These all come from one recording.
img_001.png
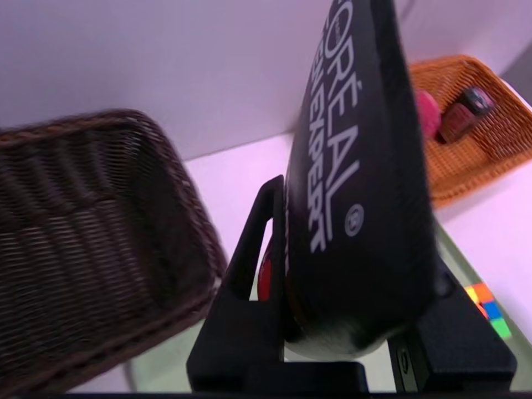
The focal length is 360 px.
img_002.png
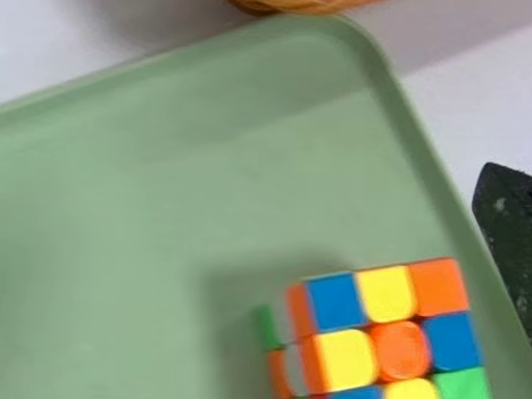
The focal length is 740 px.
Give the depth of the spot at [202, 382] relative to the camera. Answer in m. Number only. 0.282
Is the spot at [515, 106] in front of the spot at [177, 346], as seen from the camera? no
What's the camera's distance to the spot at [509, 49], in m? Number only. 0.375
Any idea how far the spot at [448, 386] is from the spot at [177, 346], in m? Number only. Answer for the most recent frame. 0.099
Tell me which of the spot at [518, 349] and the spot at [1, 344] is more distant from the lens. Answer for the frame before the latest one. spot at [518, 349]
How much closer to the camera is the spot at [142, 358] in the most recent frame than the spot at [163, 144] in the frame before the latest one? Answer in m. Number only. 0.045
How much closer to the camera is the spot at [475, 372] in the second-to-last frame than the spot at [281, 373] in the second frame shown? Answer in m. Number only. 0.212
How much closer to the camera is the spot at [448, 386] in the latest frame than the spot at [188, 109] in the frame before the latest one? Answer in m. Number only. 0.125
